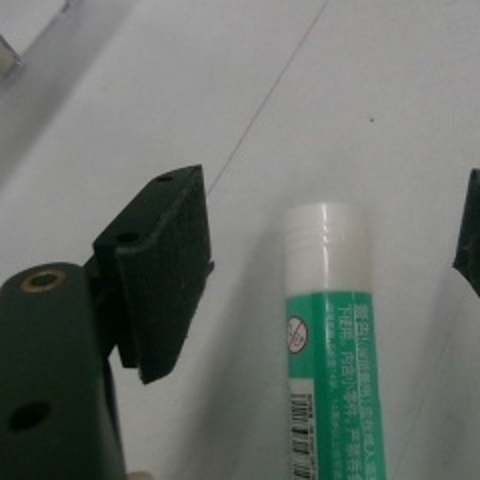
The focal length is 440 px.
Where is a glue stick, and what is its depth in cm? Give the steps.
Position in the image: (333, 389)
Opposite edges: (289, 343), (375, 341)
Size in pixels = √((375 - 289)² + (343 - 341)²) = 86 px
Actual size ≈ 2.3 cm
Depth = focal length × actual size / size in pixels = 440 × 2.3 / 86 = 11.8 cm
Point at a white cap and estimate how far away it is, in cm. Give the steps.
Position in the image: (329, 235)
Opposite edges: (284, 250), (368, 246)
Size in pixels = √((368 - 284)² + (250 - 246)²) = 84 px
Actual size ≈ 2.4 cm
Depth = focal length × actual size / size in pixels = 440 × 2.4 / 84 = 12.6 cm
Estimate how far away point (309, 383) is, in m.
0.112
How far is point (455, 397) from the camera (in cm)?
13.5
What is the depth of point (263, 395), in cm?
13.1
